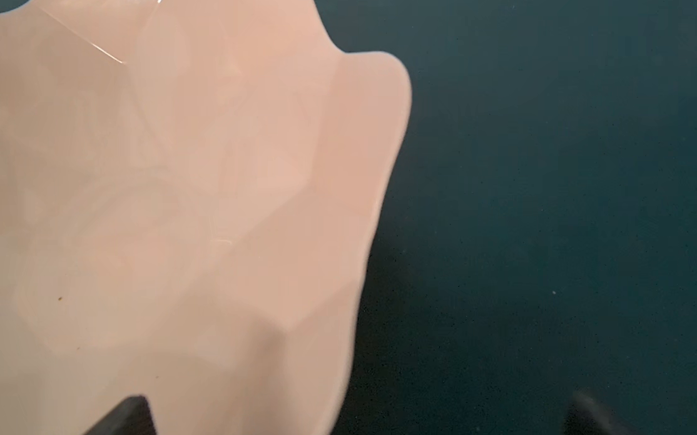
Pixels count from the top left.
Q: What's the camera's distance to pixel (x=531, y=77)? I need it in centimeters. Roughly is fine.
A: 23 cm
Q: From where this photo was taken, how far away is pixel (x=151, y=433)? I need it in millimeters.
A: 102 mm
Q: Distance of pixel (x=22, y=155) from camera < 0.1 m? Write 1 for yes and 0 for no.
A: 0
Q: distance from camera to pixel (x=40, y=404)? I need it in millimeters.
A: 161 mm
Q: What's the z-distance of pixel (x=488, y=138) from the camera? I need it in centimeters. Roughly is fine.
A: 21 cm
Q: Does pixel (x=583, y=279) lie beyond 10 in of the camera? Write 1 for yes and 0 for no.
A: 0
